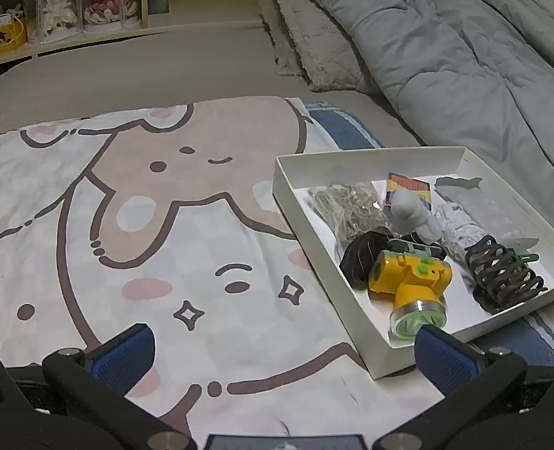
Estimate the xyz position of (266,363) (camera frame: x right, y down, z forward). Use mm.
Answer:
(-9, 114, 313)

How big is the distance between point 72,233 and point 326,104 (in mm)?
516

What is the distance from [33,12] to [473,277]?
1.274m

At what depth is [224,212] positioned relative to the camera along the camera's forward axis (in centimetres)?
45.7

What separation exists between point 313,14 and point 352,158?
0.536m

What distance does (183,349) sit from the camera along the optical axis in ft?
1.040

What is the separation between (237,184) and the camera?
50.2 centimetres

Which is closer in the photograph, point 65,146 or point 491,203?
point 491,203

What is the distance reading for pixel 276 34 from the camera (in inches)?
37.66

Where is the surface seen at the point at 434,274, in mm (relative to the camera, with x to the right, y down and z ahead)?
(139, 43, 329)

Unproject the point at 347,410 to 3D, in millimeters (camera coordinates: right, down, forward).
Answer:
(54, 145, 281)

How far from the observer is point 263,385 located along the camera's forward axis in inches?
11.66

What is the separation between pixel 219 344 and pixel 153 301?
0.079 meters

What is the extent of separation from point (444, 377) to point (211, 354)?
24.3 cm

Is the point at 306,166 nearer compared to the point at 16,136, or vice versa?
the point at 306,166

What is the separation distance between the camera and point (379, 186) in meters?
0.515

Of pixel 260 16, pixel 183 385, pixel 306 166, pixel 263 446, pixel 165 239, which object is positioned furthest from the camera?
pixel 260 16

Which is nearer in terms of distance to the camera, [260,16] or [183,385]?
[183,385]

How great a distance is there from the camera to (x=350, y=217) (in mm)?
410

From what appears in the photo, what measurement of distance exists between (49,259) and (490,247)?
18.69 inches

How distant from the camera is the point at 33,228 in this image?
406mm

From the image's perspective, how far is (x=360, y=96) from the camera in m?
0.812

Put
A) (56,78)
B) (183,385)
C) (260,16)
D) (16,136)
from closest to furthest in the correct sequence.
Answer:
(183,385)
(16,136)
(56,78)
(260,16)
